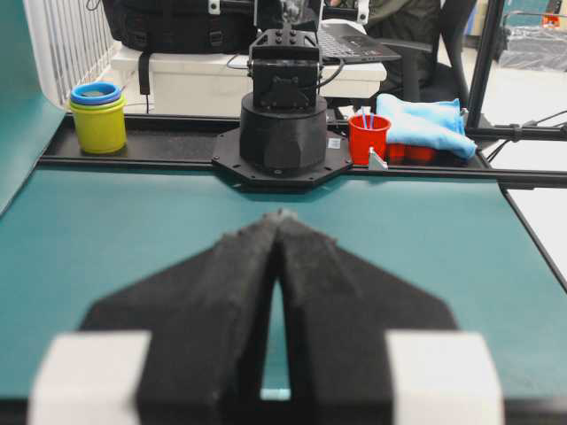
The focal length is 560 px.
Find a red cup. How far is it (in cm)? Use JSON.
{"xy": [363, 137], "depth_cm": 81.8}
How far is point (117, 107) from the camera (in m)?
0.832
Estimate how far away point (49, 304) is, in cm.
55.5
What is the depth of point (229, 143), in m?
0.836
